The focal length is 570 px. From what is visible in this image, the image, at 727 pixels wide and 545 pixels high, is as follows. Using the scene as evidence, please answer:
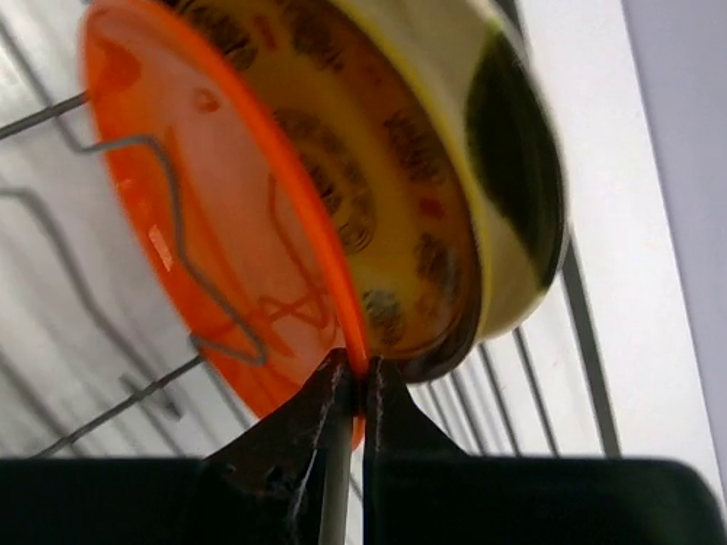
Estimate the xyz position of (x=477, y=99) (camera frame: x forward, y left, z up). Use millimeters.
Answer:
(125, -25, 38)

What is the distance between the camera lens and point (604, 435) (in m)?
0.420

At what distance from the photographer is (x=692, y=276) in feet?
1.362

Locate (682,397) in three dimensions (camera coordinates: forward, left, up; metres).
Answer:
(0.458, -0.266, -0.104)

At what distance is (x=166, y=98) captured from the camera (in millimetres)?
181

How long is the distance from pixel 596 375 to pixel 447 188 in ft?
1.045

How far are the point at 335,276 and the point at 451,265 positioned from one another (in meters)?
0.035

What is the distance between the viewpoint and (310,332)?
178 mm

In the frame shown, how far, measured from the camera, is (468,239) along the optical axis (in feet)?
0.447

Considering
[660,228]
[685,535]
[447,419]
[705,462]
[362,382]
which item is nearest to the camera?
[685,535]

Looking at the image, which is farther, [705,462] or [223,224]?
[705,462]

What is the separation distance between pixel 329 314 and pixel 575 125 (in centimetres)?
24.3

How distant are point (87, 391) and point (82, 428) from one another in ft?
0.056

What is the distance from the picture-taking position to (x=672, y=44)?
0.329m

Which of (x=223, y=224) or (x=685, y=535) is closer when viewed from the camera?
(x=685, y=535)

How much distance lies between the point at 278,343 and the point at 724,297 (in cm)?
35.5

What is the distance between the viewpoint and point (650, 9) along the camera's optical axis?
327mm

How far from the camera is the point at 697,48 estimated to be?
318mm

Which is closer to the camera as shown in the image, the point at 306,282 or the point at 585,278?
the point at 306,282

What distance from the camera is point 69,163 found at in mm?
227

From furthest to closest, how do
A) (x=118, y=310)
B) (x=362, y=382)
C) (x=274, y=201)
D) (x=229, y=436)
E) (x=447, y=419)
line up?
(x=447, y=419) → (x=229, y=436) → (x=118, y=310) → (x=274, y=201) → (x=362, y=382)

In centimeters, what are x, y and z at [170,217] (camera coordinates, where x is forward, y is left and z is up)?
(22.5, 7.4, 2.1)
